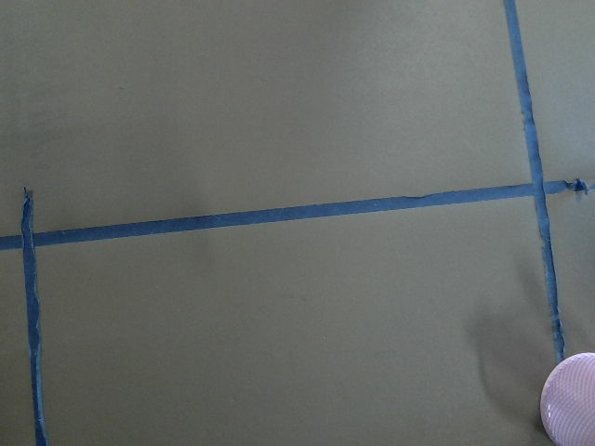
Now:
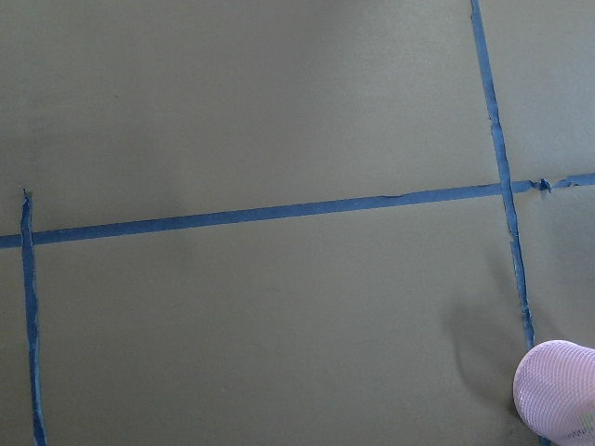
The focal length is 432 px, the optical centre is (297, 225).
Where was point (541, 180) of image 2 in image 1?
[576, 181]
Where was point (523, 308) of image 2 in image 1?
[554, 317]
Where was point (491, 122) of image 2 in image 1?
[523, 116]
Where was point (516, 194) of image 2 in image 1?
[549, 195]
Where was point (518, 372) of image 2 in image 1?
[546, 386]
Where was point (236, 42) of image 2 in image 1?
[249, 29]
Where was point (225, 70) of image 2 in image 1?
[237, 59]
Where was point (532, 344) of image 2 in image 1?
[562, 356]
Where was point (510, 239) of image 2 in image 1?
[542, 244]
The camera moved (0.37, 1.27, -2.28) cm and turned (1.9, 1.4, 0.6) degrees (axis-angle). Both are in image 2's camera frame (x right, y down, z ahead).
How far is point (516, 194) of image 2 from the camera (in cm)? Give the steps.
Same point in image 1: (549, 195)
Lens distortion: small
Corrected for the turn = (549, 195) rotated by (-1.9, -1.4, -0.6) degrees = (534, 207)
Shift in x = 534 - 516 = 18 px
Pixels from centre = 534 - 297 = 237 px
Depth = (focal length * move right - pixels from centre * move ahead) / shift = (432 * 0.37 - 237 * (-2.28)) / 18 = (159.84 - (-540.36)) / 18 = 700.2 / 18 = 38.9 cm
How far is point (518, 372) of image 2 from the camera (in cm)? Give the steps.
Same point in image 1: (546, 386)
Lens distortion: small
Corrected for the turn = (546, 386) rotated by (-1.9, -1.4, -0.6) degrees = (537, 398)
Shift in y = 398 - 372 = 26 px
Pixels from centre = 398 - 225 = 173 px
Depth = (focal length * move down - pixels from centre * move ahead) / shift = (432 * 1.27 - 173 * (-2.28)) / 26 = (548.64 - (-394.44)) / 26 = 943.08 / 26 = 36.3 cm
